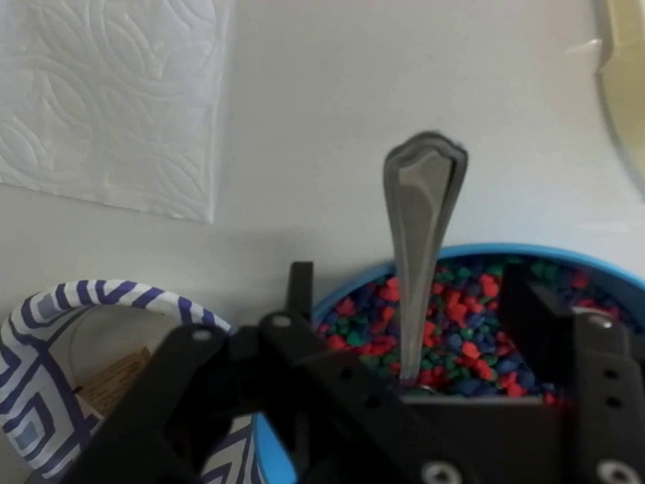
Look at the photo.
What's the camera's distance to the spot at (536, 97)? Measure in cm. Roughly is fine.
20 cm
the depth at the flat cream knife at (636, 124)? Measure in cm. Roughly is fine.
20 cm
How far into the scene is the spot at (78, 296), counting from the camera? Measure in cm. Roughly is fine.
21 cm
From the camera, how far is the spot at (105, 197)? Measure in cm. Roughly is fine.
23 cm
